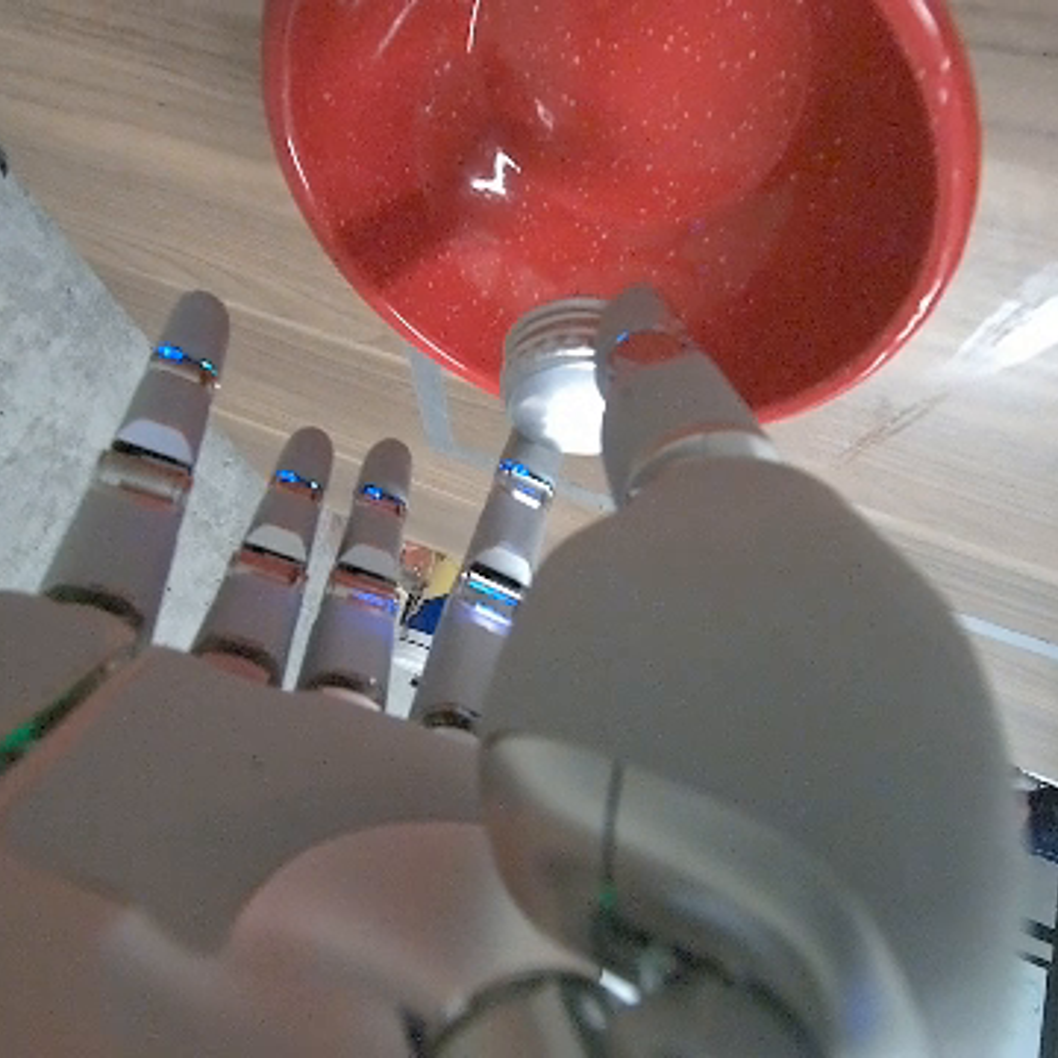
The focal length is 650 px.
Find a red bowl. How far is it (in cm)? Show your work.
Location: (827, 177)
Edges: (301, 210), (971, 210)
Apparent span = 971 - 301 = 670 px
True span ≈ 15.6 cm
Depth = focal length × true span / apparent span = 650 × 15.6 / 670 = 15.1 cm
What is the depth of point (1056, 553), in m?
0.289
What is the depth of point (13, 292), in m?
0.362
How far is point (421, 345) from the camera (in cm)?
22.6
